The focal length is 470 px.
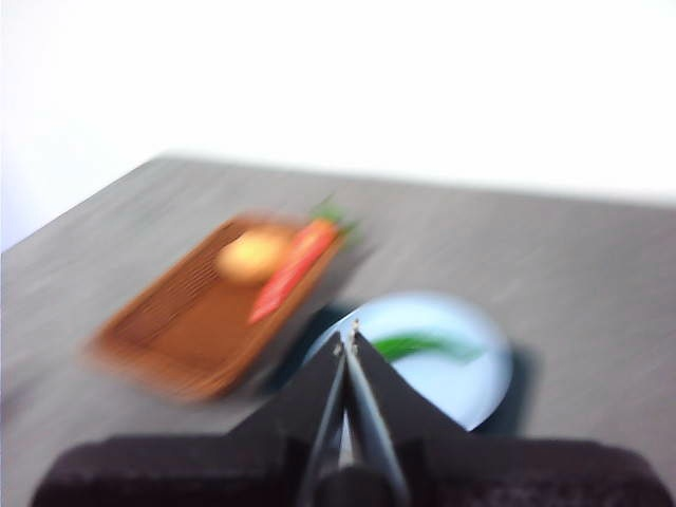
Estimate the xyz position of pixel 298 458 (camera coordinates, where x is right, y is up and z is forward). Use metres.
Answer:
(-0.007, -0.028, 0.066)

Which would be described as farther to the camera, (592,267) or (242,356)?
(592,267)

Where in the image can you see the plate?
[470, 386]

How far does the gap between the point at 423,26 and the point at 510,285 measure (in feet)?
1.301

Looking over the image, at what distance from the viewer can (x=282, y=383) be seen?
0.527 metres

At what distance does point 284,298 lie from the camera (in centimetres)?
55.4

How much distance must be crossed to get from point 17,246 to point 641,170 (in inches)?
40.26

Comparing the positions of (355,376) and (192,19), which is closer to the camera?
(355,376)

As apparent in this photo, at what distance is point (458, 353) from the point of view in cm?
51.9

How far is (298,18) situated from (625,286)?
622 millimetres

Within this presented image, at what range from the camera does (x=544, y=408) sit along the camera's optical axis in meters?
0.466

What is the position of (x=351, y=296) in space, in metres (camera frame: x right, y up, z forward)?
(0.006, -0.059, 0.629)

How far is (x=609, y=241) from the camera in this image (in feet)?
2.120

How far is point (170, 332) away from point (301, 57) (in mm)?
502

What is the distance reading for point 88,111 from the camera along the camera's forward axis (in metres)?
1.060

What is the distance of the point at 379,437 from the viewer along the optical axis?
8.3cm

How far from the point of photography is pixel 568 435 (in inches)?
17.36

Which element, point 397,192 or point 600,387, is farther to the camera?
point 397,192
